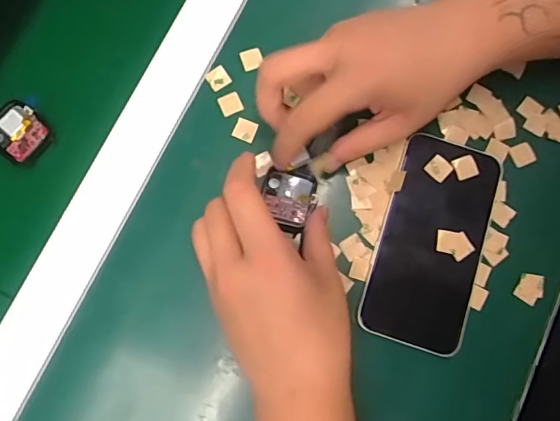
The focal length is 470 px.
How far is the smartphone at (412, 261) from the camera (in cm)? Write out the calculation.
Edge pixels: (457, 144), (404, 344)
Real size parallel to the image plane ~ 14.4 cm
Apparent size = sqrt((457 - 404)**2 + (344 - 144)**2) = 207 px
Depth = focal length * real size / apparent size = 470 * 14.4 / 207 = 32.7 cm
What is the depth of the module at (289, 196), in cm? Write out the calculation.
Edge pixels: (294, 169), (294, 236)
Real size parallel to the image plane ~ 4.7 cm
Apparent size = 236 - 169 = 67 px
Depth = focal length * real size / apparent size = 470 * 4.7 / 67 = 33.0 cm
